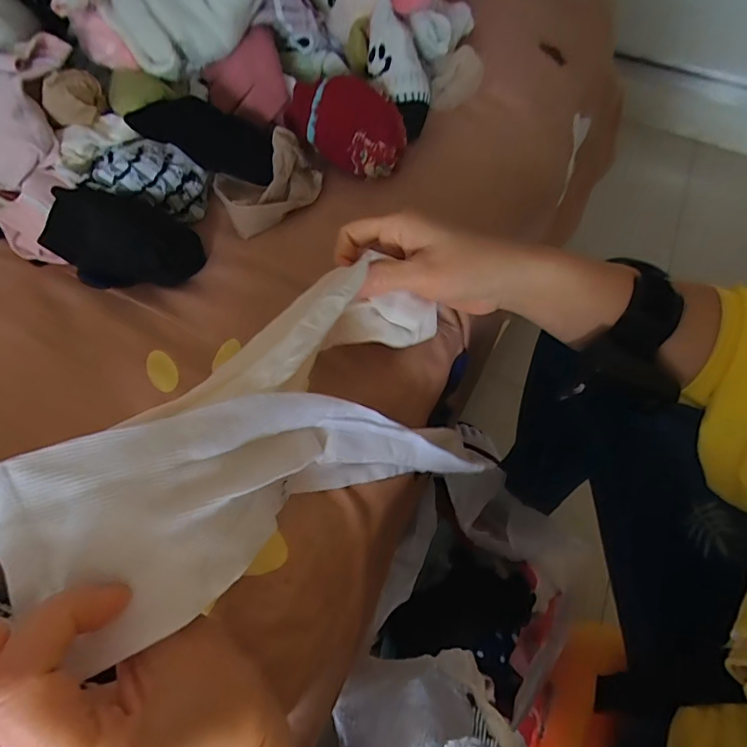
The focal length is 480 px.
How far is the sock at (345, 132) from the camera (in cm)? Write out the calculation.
Edge pixels: (295, 81), (397, 164)
Physical span ≈ 11.2 cm
Span in the image = √((397 - 295)² + (164 - 81)²) = 132 px
Depth = focal length · physical span / span in the image = 480 · 11.2 / 132 = 40.7 cm
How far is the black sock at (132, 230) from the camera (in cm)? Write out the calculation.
Edge pixels: (44, 227), (206, 261)
Physical span ≈ 12.5 cm
Span in the image = √((206 - 44)² + (261 - 227)²) = 166 px
Depth = focal length · physical span / span in the image = 480 · 12.5 / 166 = 36.1 cm
